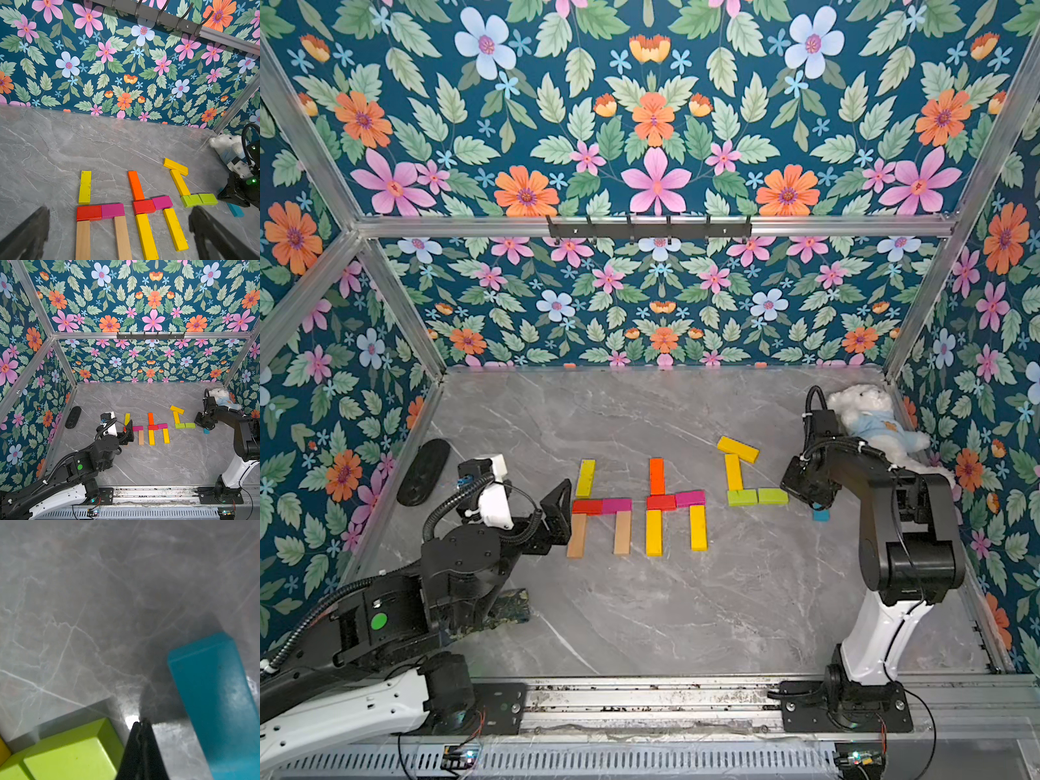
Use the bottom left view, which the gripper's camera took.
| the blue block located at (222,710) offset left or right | 3.8 cm to the right |
